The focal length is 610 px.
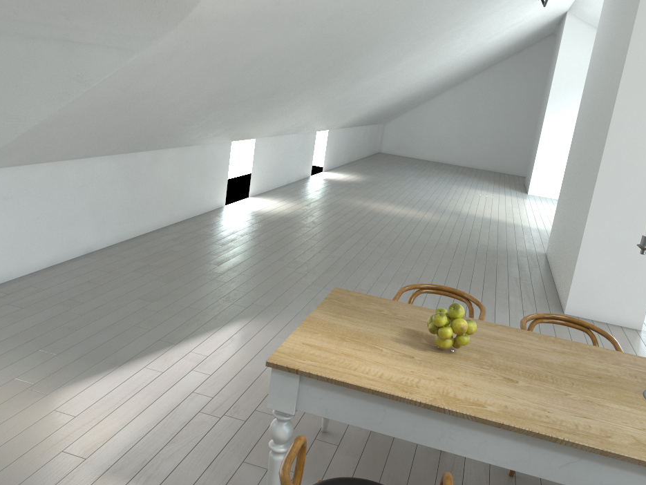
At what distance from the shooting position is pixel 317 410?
2354mm

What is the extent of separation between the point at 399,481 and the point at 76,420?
1.66 m

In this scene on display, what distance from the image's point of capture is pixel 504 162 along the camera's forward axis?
60.0 ft

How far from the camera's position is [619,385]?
101 inches

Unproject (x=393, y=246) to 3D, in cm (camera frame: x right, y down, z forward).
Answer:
(88, 5, 766)

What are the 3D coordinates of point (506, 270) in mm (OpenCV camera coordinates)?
(2178, 332, 7279)

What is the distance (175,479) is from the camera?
2.84m

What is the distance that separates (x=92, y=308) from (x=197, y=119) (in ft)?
7.70

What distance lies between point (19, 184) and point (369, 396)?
365cm

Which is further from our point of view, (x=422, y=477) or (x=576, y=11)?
(x=576, y=11)

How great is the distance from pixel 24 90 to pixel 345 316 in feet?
8.73

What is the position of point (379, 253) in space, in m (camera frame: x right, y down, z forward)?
(0.67, 0.13, 7.21)

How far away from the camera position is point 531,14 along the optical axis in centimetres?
1085

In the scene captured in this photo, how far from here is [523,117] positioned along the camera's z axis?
58.6 ft

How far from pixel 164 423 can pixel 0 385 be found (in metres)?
0.95

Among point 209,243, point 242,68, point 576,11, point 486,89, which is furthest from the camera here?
point 486,89

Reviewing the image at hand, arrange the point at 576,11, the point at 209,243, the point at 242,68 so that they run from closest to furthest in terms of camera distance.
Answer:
the point at 242,68 → the point at 209,243 → the point at 576,11

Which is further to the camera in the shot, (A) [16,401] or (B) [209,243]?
(B) [209,243]

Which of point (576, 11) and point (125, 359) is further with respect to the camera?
point (576, 11)

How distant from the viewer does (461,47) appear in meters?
10.5

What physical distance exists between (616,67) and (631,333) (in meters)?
2.51

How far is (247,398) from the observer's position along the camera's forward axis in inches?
142

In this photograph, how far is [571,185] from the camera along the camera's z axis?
7238 mm
